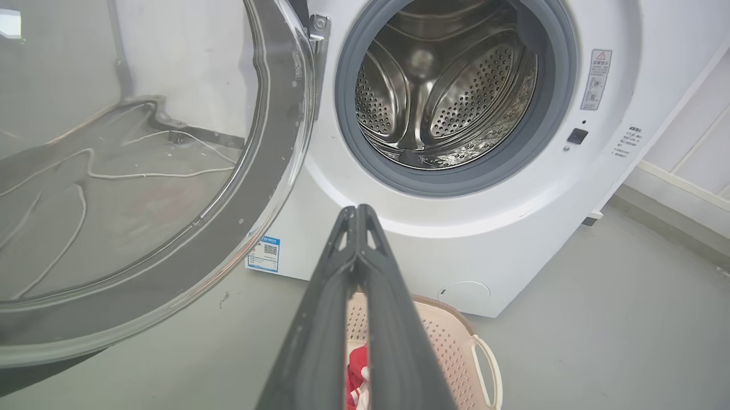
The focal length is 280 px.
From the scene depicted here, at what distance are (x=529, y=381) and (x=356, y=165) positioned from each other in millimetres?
603

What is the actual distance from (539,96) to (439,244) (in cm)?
30.0

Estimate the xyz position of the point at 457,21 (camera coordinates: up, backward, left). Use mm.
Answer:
(422, -660, -225)

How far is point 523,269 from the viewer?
1.859ft

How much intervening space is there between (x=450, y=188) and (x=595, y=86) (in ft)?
0.823

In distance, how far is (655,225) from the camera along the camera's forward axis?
132.4 centimetres

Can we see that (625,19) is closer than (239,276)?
Yes

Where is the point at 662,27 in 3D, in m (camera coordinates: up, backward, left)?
(0.210, -0.318, -0.371)

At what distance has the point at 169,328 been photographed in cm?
52.9

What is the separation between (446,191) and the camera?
19.62 inches

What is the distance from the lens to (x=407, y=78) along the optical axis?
2.463ft

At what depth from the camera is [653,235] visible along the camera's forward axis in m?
1.254

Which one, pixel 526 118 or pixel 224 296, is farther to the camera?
pixel 224 296

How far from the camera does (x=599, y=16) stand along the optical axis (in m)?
0.333

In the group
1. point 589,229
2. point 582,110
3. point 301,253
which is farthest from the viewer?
point 589,229

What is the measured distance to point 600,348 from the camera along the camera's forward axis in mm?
692

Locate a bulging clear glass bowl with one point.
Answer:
(113,170)

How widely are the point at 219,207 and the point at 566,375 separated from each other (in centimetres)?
80.6
